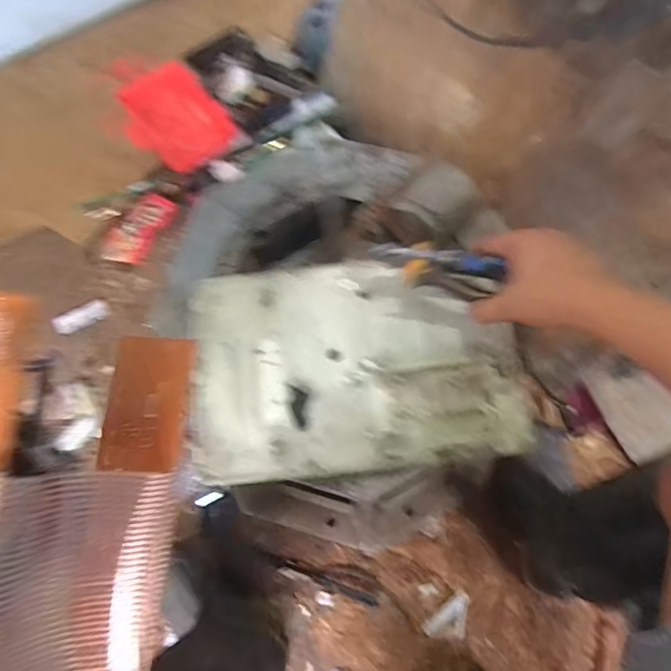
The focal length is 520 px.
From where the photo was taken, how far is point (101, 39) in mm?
1160

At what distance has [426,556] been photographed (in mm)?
797

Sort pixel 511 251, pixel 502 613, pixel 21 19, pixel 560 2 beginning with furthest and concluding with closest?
1. pixel 21 19
2. pixel 502 613
3. pixel 560 2
4. pixel 511 251

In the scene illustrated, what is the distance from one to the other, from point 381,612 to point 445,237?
1.796ft

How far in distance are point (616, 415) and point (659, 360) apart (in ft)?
1.656

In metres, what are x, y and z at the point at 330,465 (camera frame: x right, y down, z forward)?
(-0.004, 0.121, 0.483)

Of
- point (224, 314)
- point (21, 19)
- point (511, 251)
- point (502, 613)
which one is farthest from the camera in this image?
point (21, 19)

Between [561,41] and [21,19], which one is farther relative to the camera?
[21,19]

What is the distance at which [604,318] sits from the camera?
1.255ft

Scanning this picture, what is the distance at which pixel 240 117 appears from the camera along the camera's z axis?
92.4 centimetres

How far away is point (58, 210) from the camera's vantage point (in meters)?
0.961

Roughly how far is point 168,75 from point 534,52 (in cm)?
62.4

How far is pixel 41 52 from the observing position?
3.724 feet

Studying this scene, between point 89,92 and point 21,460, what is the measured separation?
42.12 inches

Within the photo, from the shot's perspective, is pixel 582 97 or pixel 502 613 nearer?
pixel 582 97

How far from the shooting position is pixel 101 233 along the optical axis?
985mm

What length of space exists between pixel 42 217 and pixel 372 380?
771 mm

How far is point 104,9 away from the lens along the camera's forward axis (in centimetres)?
117.3

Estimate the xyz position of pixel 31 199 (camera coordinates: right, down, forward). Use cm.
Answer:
(-56.4, -25.1, 96.4)

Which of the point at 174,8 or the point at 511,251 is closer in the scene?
the point at 511,251

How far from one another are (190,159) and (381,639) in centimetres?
81.5

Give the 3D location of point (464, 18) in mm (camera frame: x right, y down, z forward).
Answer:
(180, -441, 724)

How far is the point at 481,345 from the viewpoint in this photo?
20.58 inches
